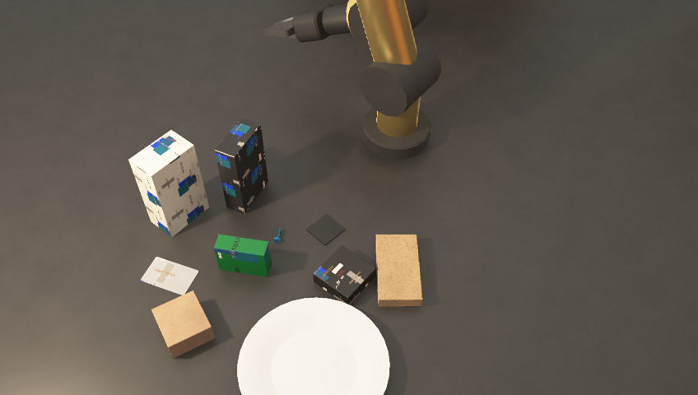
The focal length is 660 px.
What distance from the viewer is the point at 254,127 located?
1170mm

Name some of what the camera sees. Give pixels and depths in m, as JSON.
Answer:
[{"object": "box", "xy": [397, 271], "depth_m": 1.138}, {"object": "card", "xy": [169, 276], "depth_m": 1.155}]

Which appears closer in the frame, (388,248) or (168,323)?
(168,323)

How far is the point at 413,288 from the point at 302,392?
25.3 centimetres

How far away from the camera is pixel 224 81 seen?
1491 millimetres

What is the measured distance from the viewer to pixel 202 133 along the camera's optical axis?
1382 millimetres

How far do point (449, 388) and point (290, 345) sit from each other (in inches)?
10.27

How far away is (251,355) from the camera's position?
1042 millimetres

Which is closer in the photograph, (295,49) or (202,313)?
(202,313)

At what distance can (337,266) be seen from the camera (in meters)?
1.139

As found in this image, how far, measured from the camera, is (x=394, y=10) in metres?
1.147

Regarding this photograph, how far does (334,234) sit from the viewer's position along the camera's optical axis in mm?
1212

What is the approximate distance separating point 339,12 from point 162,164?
47.3cm

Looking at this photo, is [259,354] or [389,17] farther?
[389,17]

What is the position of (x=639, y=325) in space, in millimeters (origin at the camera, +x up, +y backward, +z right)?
(-212, -1099, 481)

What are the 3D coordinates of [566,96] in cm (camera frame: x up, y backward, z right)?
(22.3, -146.4, 48.1)

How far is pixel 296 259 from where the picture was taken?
1179 mm

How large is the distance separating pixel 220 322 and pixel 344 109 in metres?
0.557
